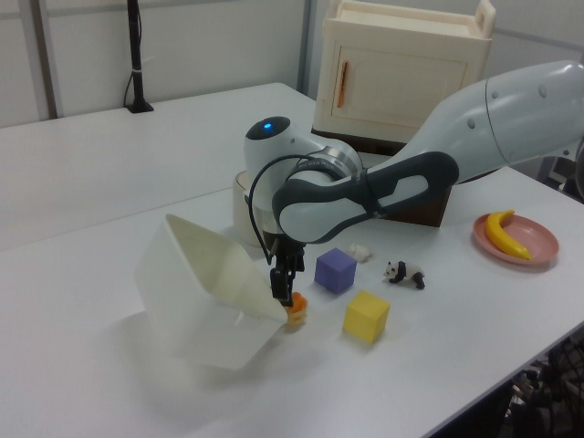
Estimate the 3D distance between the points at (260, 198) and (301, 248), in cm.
12.8
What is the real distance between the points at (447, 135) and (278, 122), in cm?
25.9
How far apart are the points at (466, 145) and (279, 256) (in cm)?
39.3
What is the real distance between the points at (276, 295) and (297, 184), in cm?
27.4
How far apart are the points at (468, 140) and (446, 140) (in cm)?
2.5
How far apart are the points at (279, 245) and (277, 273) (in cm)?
4.8
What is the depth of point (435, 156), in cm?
66.4
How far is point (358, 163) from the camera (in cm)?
82.3
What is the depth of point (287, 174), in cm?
83.4
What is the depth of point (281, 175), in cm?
83.0
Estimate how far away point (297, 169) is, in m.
0.79
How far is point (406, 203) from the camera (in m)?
0.70
